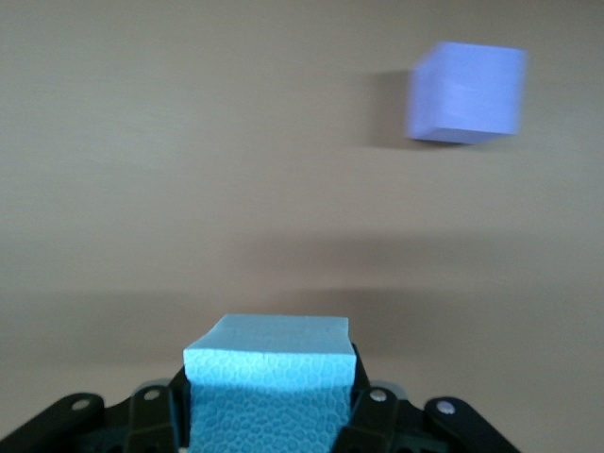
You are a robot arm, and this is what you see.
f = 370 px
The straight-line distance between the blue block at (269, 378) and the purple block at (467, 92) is 24.1 cm.
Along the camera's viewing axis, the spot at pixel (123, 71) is 30.1 cm out.
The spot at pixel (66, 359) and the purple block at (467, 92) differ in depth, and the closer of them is the purple block at (467, 92).
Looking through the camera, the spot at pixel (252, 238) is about 32.1 cm away.
